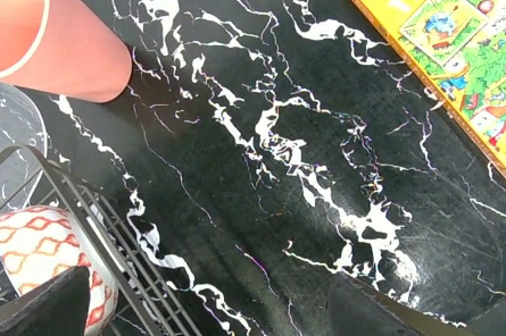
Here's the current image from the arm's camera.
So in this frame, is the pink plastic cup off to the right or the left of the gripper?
Left.

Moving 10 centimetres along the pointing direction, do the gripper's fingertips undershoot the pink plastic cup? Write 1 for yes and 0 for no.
1

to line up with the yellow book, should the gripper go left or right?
Right.

